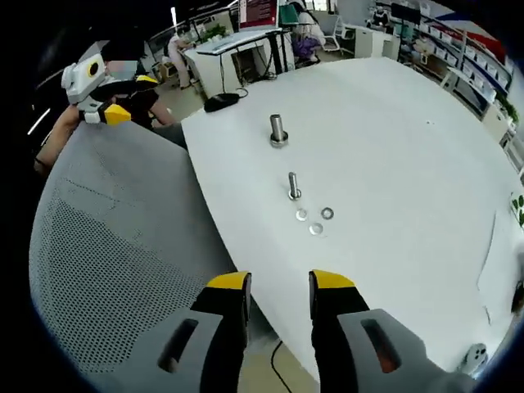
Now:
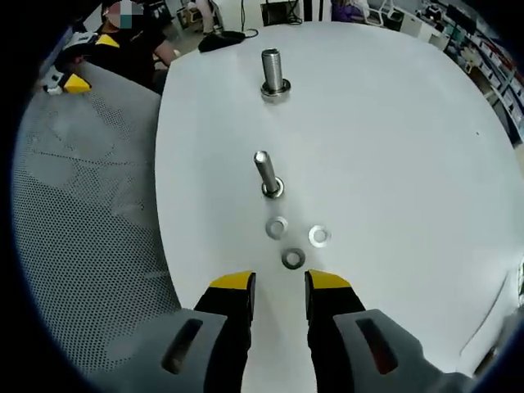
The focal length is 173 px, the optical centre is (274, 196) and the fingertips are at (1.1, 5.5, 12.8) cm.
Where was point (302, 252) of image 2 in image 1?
[320, 224]
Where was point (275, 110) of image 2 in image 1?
[281, 151]
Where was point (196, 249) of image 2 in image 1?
[253, 240]
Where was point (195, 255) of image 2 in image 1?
[253, 244]
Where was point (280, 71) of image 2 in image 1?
[281, 127]
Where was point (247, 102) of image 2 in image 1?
[260, 148]
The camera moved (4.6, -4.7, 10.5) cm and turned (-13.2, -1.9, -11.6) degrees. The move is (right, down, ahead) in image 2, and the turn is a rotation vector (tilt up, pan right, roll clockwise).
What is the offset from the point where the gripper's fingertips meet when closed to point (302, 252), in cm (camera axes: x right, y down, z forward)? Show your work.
Match in image 1: (320, 224)
Lens distortion: small
With the camera's turn undone = (320, 224) rotated by (13.2, 1.9, 11.6) degrees = (323, 193)
Disparity in y = 193 - 252 = -59 px
Pixels from centre = 193 - 196 = -3 px
Depth = (focal length * move down - pixels from centre * move ahead) / disparity = (173 * (-4.7) - (-3) * 10.5) / (-59) = (-813.1 - (-31.5)) / (-59) = -781.6 / (-59) = 13.2 cm
Right of the camera ~ 2.3 cm
Down from the camera ~ 4.5 cm
From the fingertips = (right, down, depth) - fingertips = (2.3, 4.5, 13.2) - (1.1, 5.5, 12.8) = (1.2, -1.0, 0.4) cm
If I closed now, would that point be between the fingertips? maybe
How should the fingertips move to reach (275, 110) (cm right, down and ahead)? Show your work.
Match in image 1: (281, 151)
Lens distortion: small
With the camera's turn undone = (281, 151) rotated by (13.2, 1.9, 11.6) degrees = (302, 108)
Disparity in x = 302 - 275 = 27 px
Pixels from centre = 302 - 274 = 28 px
Depth = (focal length * move right - pixels from centre * move ahead) / disparity = (173 * 4.6 - 28 * 10.5) / 27 = (795.8 - 294) / 27 = 501.8 / 27 = 18.6 cm
Right of the camera ~ 0.2 cm
Down from the camera ~ -10.2 cm
From the fingertips = (right, down, depth) - fingertips = (0.2, -10.2, 18.6) - (1.1, 5.5, 12.8) = (-0.9, -15.7, 5.8) cm
If I closed now, would that point be between the fingertips? no
